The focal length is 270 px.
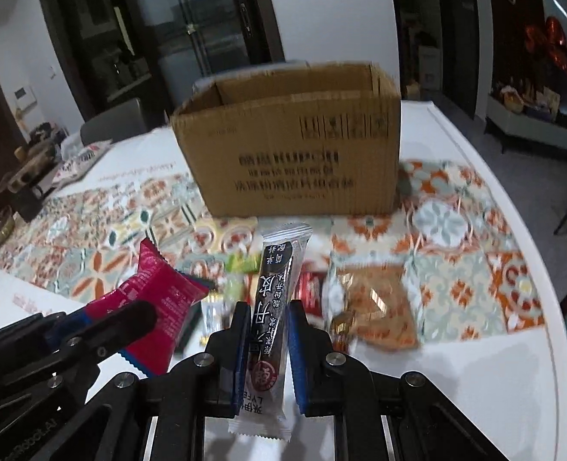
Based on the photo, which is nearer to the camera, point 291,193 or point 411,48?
point 291,193

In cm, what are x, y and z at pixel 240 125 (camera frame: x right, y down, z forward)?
(-4.0, -10.0, 23.6)

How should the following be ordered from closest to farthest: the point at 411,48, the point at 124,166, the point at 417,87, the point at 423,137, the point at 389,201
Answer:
1. the point at 389,201
2. the point at 423,137
3. the point at 124,166
4. the point at 417,87
5. the point at 411,48

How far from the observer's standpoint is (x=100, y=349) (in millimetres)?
82

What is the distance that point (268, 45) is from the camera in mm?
1110

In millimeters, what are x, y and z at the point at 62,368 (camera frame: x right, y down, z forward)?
(-73, 46, 56)

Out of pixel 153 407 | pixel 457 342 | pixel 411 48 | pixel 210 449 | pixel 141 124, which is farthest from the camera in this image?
pixel 411 48

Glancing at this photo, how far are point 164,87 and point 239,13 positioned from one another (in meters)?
0.696

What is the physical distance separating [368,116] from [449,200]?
0.590 feet

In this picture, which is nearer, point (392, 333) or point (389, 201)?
point (392, 333)

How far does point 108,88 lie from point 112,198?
2.685 metres

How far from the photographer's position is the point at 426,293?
0.724 ft

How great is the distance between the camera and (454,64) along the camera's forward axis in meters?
2.138

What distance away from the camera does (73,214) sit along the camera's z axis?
0.469m

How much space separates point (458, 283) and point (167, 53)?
69.17 inches

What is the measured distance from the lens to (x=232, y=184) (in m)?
0.296

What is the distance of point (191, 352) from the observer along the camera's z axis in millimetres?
219

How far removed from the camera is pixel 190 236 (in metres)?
0.333

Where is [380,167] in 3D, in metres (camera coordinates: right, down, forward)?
(0.096, -0.062, 0.247)

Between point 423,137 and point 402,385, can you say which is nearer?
point 402,385

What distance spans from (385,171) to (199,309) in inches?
9.12

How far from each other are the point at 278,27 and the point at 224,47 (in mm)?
358

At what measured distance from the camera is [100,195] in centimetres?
49.5
